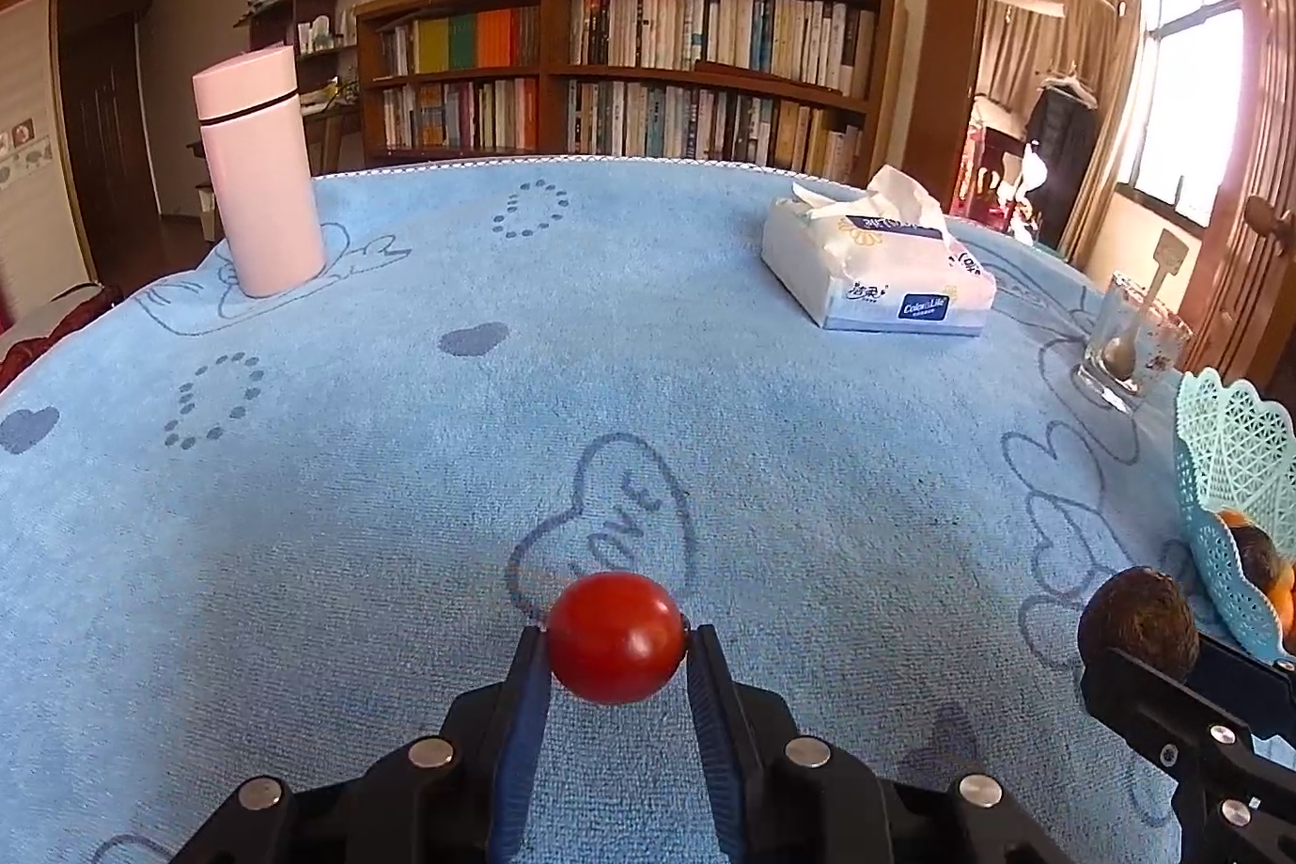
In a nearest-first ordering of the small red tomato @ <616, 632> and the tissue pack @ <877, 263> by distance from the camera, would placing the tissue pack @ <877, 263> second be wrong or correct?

correct

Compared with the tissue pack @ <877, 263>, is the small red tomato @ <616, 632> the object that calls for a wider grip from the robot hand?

no

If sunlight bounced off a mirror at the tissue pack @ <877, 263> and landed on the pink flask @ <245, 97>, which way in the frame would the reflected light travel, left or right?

left

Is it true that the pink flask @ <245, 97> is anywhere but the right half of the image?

yes

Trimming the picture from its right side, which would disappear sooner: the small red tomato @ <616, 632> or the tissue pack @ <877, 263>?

the tissue pack

